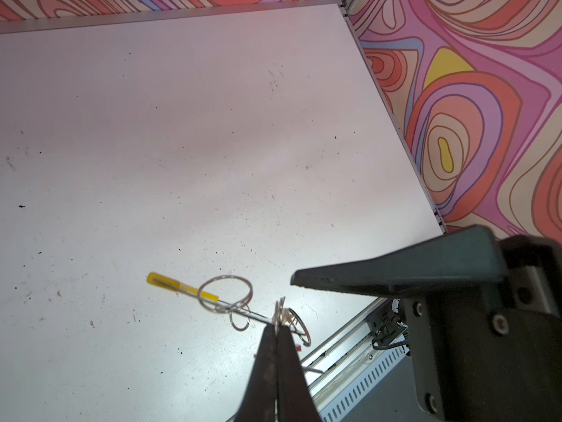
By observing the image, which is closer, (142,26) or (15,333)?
(15,333)

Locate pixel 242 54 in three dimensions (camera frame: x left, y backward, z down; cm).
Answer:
(9.1, -53.8, -33.8)

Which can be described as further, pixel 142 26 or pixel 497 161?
pixel 497 161

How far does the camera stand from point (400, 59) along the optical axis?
665 mm

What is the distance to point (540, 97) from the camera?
471 mm

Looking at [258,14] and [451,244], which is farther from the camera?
[258,14]

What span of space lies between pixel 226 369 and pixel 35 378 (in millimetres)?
266

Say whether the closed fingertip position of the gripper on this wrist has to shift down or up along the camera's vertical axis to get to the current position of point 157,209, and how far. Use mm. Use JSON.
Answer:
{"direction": "up", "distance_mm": 53}

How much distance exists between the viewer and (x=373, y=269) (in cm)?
9.5

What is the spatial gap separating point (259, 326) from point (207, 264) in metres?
0.146

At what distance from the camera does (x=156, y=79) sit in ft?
1.499

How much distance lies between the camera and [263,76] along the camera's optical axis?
548 mm

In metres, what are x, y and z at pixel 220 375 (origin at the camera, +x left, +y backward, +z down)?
(0.106, -0.407, 0.264)

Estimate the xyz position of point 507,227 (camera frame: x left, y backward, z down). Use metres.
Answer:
(-0.556, -0.596, 0.038)

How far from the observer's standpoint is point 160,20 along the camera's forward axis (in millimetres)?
486

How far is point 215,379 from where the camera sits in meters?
0.404

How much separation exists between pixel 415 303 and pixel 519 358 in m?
0.049

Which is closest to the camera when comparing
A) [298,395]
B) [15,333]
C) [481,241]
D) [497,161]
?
[298,395]

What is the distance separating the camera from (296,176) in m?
0.530

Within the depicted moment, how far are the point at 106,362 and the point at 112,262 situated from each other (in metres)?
0.140

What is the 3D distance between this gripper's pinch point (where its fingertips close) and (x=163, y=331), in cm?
37.6

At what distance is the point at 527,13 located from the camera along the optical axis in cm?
44.7

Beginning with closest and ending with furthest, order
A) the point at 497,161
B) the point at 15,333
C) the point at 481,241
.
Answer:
the point at 481,241 < the point at 15,333 < the point at 497,161

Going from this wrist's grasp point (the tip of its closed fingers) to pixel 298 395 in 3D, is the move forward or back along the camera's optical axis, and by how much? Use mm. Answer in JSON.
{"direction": "back", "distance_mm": 32}

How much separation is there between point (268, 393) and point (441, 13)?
780mm

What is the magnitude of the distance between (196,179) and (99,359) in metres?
0.306

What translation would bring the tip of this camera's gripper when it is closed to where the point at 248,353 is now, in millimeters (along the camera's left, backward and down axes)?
(56, -335, 191)
